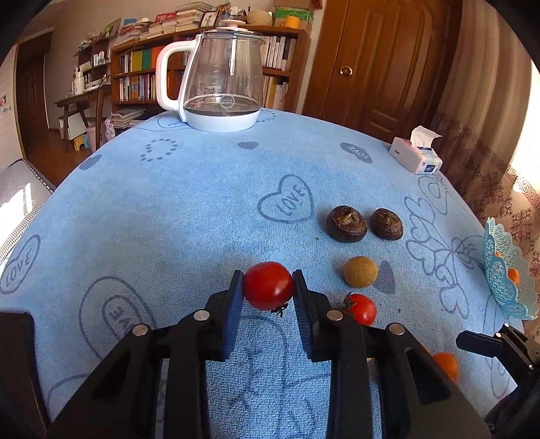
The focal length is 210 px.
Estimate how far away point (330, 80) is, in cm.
100.9
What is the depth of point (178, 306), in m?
0.122
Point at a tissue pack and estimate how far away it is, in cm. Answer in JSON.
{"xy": [417, 159], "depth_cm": 34.5}
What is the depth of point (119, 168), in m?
0.202
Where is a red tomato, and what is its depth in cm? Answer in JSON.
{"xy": [267, 285], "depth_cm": 10.7}
